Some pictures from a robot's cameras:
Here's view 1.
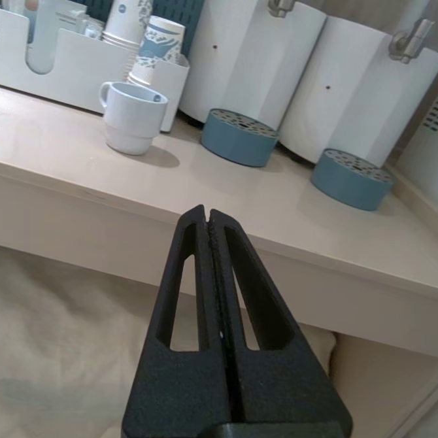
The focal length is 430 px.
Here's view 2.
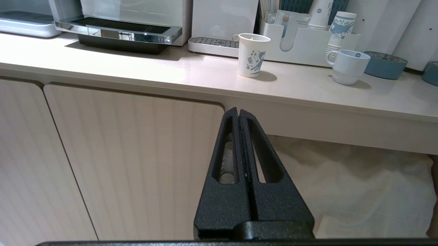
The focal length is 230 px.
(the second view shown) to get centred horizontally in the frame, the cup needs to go left.
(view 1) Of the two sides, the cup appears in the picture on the left.
